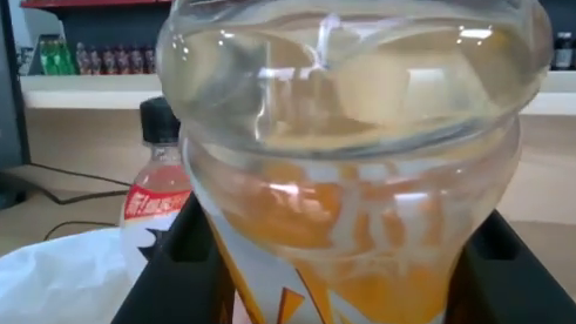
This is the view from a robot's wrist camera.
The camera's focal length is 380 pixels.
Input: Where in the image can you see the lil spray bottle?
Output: Not found
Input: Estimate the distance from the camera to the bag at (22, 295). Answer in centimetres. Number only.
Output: 19.8
